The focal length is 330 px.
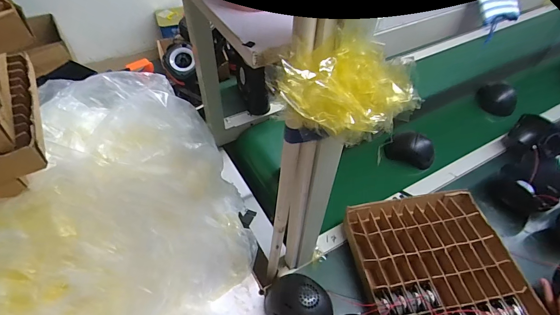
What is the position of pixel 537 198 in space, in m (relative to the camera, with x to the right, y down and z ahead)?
(0.605, 0.096, 0.765)

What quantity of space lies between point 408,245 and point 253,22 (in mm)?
564

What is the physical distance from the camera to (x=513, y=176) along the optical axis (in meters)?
0.806

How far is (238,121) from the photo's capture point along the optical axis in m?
0.967

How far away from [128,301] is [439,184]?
74.3 cm

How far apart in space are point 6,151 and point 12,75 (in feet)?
0.692

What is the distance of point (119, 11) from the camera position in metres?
2.462

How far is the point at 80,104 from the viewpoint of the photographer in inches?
30.11

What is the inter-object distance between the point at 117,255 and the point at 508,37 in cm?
156.4

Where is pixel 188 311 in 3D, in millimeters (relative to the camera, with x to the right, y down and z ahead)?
(-164, 276, 584)

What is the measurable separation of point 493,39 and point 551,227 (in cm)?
94.9

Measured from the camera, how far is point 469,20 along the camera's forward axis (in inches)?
55.31

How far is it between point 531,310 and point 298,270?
1.428 ft

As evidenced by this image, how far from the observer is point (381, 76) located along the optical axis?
282 mm

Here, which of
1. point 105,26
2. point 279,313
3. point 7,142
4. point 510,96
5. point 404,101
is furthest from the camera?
point 105,26

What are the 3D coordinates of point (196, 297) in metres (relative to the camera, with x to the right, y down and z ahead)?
(-0.151, 0.253, 0.588)

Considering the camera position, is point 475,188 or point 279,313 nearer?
point 279,313

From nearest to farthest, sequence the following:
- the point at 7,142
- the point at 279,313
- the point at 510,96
the point at 7,142 → the point at 279,313 → the point at 510,96

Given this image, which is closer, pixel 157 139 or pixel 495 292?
pixel 495 292

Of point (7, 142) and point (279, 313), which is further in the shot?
point (279, 313)

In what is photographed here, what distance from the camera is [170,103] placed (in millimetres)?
806

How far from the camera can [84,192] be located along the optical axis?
595 millimetres

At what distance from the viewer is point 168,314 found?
22.74 inches
